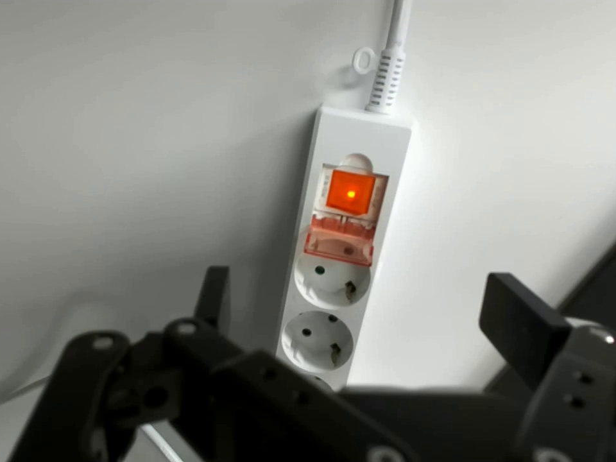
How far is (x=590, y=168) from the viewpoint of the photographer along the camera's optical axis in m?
0.255

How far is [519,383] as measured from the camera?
30.0 cm

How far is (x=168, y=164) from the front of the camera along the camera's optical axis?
0.277 m

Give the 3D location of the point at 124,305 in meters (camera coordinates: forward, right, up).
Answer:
(0.314, -0.126, -0.051)

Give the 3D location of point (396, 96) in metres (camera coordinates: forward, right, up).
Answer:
(0.251, 0.046, 0.070)

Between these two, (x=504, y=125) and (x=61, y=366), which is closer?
(x=61, y=366)

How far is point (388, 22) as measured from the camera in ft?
0.787

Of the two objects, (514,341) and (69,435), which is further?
(514,341)

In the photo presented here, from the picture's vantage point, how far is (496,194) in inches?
10.40

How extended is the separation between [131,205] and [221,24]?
4.76 inches

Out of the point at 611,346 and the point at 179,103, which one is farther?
the point at 179,103

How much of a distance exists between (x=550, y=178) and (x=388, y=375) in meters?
0.151

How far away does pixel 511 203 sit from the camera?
0.265m

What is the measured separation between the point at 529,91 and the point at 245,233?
0.170 metres

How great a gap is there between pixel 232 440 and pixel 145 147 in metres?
0.216

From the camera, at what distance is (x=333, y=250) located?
0.249 metres

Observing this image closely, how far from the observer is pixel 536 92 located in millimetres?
245
